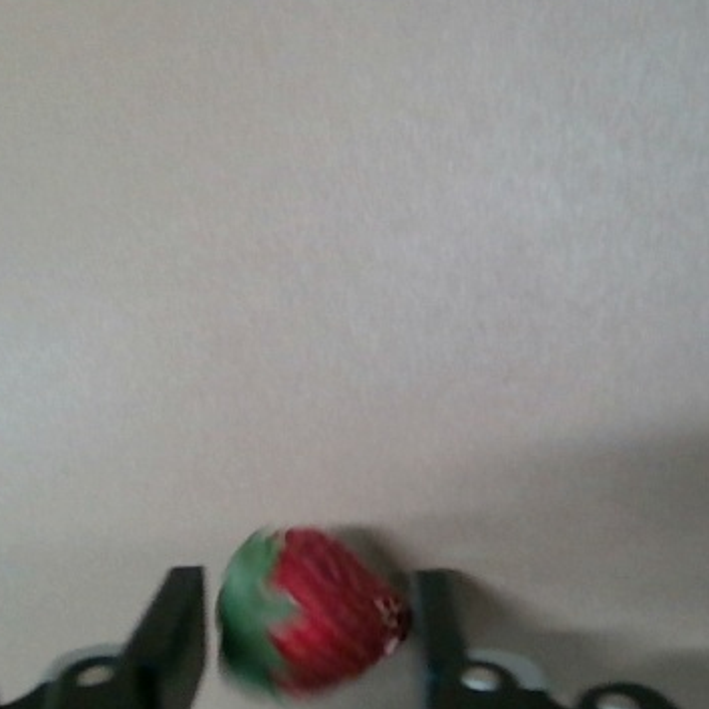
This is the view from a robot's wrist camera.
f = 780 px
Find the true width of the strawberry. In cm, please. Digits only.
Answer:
3.1
